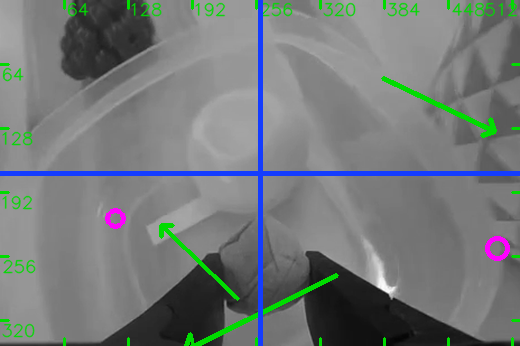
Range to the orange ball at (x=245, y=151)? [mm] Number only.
139
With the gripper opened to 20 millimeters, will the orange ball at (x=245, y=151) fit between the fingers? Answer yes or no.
no
